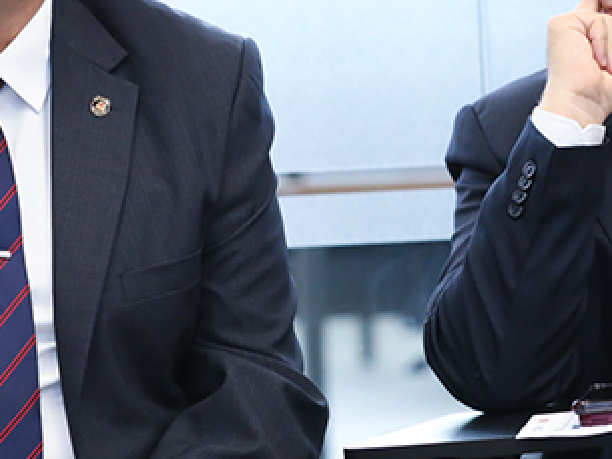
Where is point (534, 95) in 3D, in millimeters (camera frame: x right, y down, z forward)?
(362, -213, 4929)

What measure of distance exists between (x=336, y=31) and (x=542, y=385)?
7.99ft

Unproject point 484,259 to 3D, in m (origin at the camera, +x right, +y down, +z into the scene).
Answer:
(0.26, 0.04, 4.49)

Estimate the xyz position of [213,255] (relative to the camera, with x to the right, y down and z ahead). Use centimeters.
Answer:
(-14, 4, 458)

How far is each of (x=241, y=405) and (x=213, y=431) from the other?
0.18 feet

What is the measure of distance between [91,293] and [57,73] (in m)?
0.40

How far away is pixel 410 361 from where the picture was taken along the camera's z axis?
7.13 m

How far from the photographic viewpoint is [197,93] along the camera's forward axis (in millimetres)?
4623

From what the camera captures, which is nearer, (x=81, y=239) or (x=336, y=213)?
(x=81, y=239)

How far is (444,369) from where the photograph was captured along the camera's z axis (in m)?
4.62

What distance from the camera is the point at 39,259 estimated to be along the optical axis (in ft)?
14.4

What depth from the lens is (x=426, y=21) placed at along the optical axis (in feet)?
22.7

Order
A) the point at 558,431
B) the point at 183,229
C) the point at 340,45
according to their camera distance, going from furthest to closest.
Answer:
the point at 340,45, the point at 183,229, the point at 558,431

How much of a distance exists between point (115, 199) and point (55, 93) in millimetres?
220

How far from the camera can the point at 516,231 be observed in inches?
174

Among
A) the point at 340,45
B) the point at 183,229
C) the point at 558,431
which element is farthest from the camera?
the point at 340,45

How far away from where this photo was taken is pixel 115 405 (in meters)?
4.35

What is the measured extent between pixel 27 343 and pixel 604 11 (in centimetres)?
117

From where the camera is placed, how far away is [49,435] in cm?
431

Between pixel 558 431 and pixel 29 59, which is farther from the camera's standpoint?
pixel 29 59

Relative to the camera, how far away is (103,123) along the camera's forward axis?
4466mm

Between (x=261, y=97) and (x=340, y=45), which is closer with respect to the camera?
(x=261, y=97)

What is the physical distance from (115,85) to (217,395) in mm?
496
